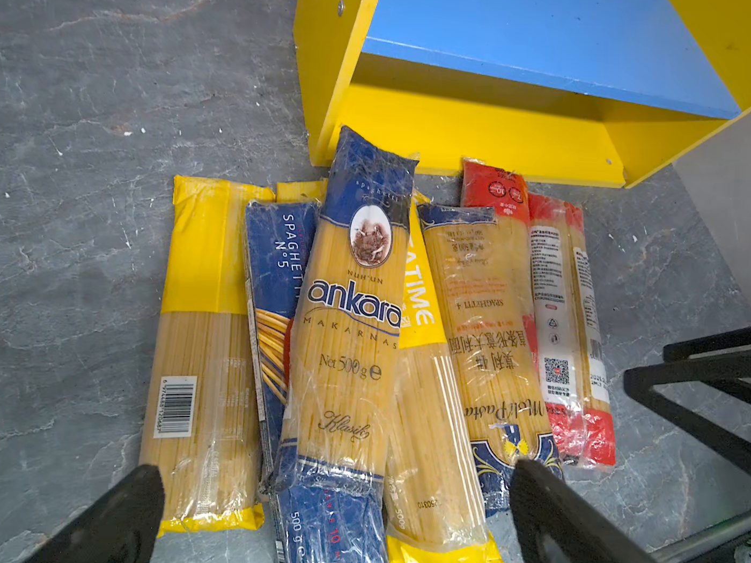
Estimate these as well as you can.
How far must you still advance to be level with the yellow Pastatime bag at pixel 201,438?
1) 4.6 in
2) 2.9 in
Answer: 1
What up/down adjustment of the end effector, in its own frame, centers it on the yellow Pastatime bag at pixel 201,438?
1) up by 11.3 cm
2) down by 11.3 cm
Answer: 2
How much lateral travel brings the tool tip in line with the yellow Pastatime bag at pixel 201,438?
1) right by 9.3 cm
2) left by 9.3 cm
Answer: 2
